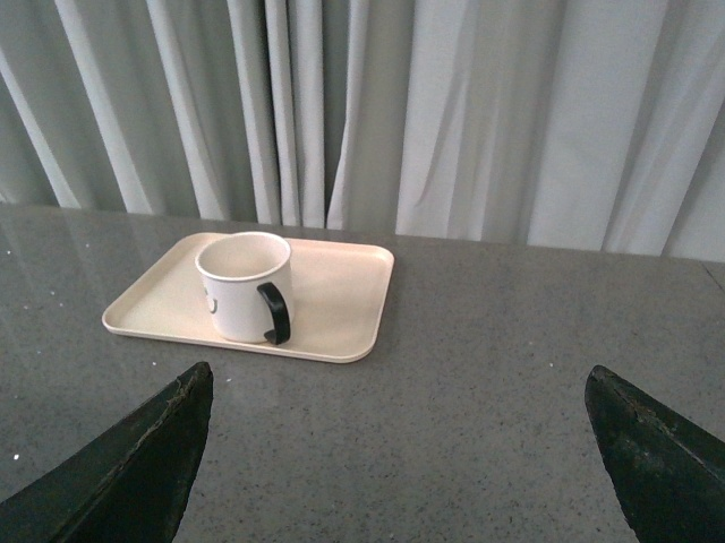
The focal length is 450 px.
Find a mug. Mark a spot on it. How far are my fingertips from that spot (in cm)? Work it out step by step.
Where the fingertips would meet: at (398, 378), depth ≈ 10.0 cm
Mug: at (261, 260), depth ≈ 50.4 cm
Forward = object depth - fingertip depth = 50.4 - 10.0 = 40.4 cm
Right of the fingertips ≈ -12.1 cm
Down from the fingertips ≈ -4.1 cm
Total distance = sqrt(forward^2 + right^2 + down^2) = sqrt(40.4^2 + (-12.1)^2 + (-4.1)^2) = 42.4 cm
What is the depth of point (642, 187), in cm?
55.3
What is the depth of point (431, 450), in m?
0.361
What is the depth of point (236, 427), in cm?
38.2
